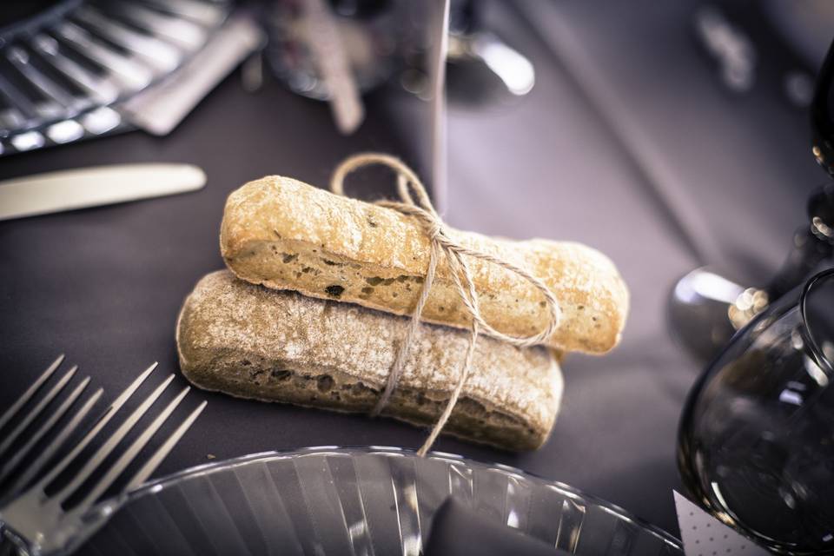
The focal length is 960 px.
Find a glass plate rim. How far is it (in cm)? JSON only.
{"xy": [396, 449], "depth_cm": 30.9}
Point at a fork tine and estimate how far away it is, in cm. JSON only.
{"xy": [111, 442], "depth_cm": 29.3}
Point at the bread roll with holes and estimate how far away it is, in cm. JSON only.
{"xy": [400, 262], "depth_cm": 30.8}
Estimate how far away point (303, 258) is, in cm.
30.4
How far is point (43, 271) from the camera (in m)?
0.340
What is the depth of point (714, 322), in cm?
44.0
